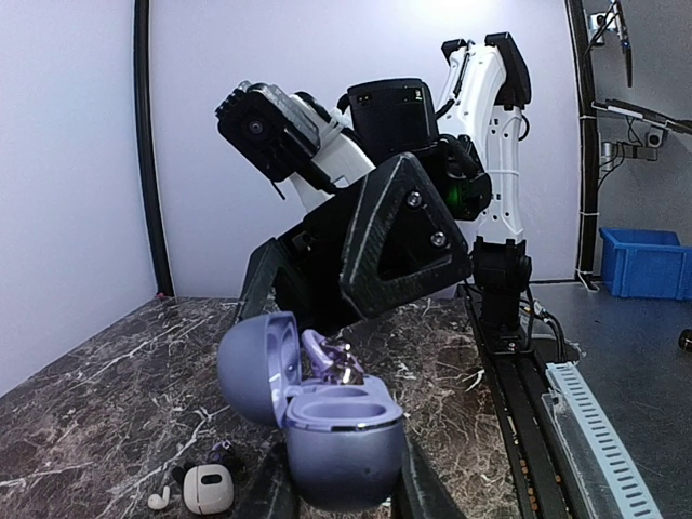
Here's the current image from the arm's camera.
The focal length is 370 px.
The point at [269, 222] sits 818 millimetres from the camera.
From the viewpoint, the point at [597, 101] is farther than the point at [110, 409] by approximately 198 millimetres.
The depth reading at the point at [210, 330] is 639 millimetres.
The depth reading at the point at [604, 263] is 658 millimetres.
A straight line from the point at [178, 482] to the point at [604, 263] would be 844 millimetres long.
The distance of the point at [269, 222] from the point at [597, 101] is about 774 millimetres.
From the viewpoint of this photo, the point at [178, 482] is 288 millimetres away.
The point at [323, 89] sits 717 millimetres from the camera.
